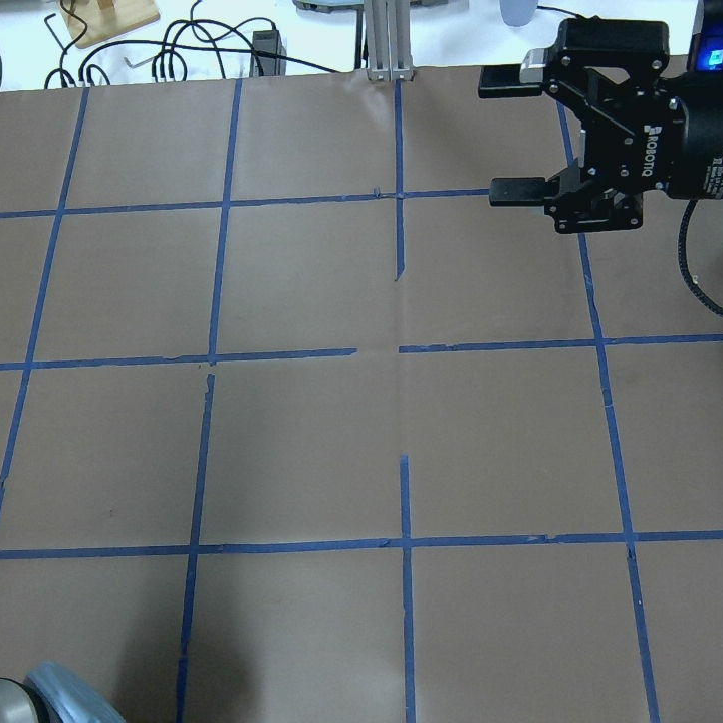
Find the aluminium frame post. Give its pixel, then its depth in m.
(388, 22), 0.971 m
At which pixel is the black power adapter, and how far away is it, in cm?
(268, 56), 118.1 cm
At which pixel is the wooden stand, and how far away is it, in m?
(88, 22), 1.253 m
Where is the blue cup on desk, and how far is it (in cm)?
(514, 12), 118.7 cm
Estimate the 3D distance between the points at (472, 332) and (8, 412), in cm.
59.0
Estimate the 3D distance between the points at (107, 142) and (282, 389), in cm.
49.6
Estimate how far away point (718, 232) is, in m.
0.936
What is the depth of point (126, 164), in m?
1.035
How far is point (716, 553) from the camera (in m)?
0.765
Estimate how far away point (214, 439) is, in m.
0.849
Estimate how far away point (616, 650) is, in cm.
73.0
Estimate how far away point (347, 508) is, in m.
0.804
